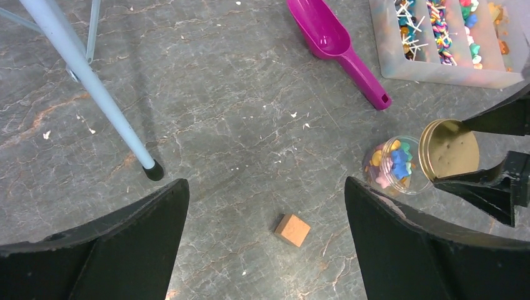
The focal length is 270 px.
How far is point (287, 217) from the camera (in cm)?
34.5
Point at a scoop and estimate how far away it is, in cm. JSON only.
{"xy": [326, 34], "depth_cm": 42.7}
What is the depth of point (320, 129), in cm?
41.2
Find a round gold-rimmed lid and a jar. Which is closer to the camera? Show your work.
Round gold-rimmed lid: pixel (447, 149), depth ≈ 31.6 cm
Jar: pixel (394, 175), depth ≈ 37.5 cm
Compare the depths: 31.6 < 37.5
Answer: round gold-rimmed lid
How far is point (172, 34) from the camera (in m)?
0.39
